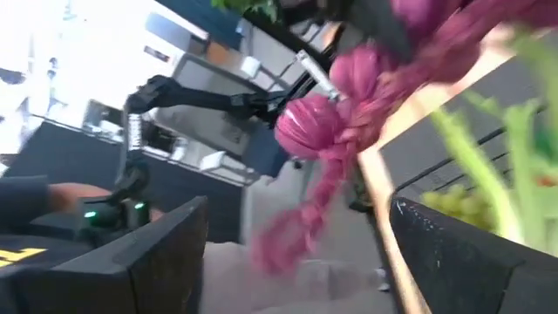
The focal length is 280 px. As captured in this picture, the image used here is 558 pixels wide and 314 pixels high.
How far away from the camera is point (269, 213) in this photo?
7.495 ft

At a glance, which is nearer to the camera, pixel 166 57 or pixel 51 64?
pixel 51 64

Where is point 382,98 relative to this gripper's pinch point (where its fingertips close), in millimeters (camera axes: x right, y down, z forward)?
(56, -56, 67)

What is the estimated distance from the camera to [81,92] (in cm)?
385.7

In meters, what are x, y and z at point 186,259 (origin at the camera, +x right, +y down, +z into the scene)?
(-0.027, 0.030, 0.084)

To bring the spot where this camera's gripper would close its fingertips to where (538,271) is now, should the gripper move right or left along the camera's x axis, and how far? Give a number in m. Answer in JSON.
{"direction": "right", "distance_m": 0.042}

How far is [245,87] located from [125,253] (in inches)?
69.36

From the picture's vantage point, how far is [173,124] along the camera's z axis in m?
1.70

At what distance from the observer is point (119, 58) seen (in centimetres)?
415.7

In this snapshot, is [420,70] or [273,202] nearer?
[420,70]

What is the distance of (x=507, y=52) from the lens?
411 millimetres

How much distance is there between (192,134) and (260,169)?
0.49 m

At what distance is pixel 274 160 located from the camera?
4.992 ft

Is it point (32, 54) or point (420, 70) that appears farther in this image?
point (32, 54)

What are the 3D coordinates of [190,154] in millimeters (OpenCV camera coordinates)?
(-1317, -64, 4340)

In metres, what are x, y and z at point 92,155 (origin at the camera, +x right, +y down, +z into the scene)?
(-1.292, -0.023, 1.976)

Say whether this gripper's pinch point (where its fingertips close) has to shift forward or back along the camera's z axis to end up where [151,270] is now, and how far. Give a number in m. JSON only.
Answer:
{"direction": "back", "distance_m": 0.045}

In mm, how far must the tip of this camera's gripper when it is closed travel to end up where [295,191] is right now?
2010

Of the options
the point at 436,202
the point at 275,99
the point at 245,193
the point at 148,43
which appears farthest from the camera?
the point at 148,43

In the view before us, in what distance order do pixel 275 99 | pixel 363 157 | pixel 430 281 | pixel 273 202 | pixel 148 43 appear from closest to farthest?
pixel 430 281 → pixel 363 157 → pixel 275 99 → pixel 273 202 → pixel 148 43

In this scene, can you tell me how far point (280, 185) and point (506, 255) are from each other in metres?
2.25

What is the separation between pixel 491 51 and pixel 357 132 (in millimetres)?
403

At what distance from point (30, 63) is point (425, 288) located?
16.438 feet

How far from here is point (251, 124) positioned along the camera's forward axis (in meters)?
1.89

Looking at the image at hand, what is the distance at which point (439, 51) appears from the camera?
16.0 cm

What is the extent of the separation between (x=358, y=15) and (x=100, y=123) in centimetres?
437.3

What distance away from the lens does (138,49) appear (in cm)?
429.7
